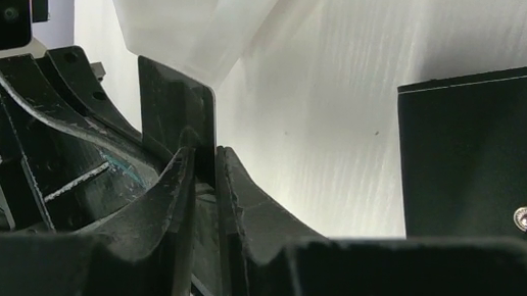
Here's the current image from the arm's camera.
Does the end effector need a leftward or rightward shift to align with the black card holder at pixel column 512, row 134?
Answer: Right
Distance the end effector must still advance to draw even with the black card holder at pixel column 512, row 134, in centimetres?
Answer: 0.7 cm
